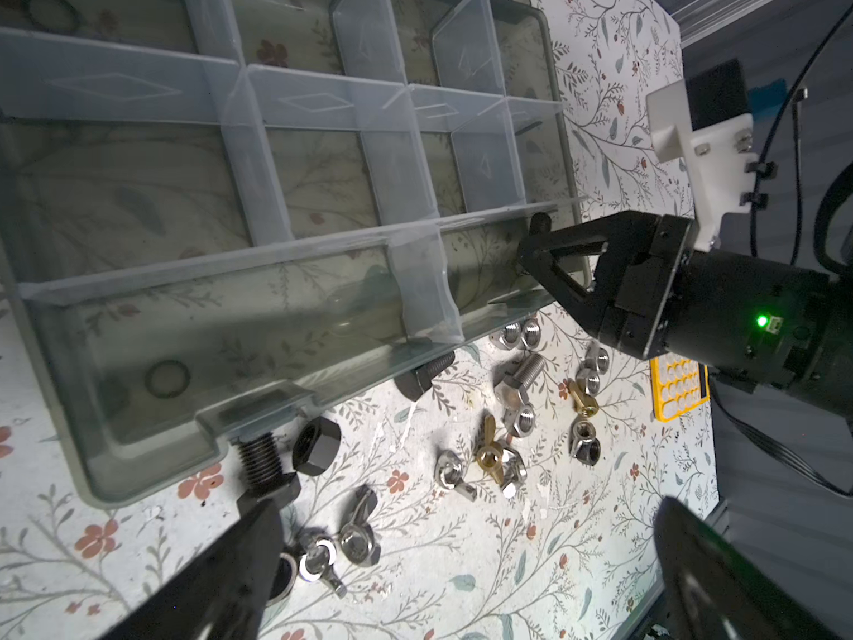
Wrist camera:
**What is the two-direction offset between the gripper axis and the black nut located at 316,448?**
Left: 0.072 m / down: 0.053 m

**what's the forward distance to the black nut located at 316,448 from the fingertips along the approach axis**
0.075 m

